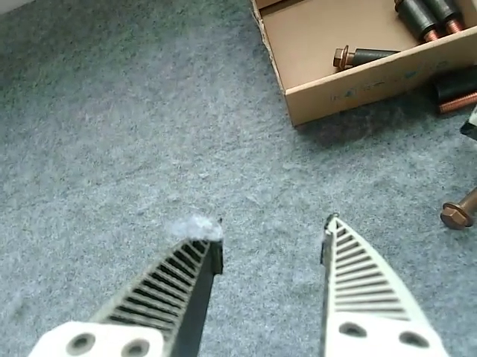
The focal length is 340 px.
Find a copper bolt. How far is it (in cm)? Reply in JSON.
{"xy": [456, 215], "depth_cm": 21.6}
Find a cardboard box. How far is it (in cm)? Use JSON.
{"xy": [303, 31], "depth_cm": 31.0}
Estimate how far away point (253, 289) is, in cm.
25.2
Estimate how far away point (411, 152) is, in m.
0.25
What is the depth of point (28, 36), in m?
0.43
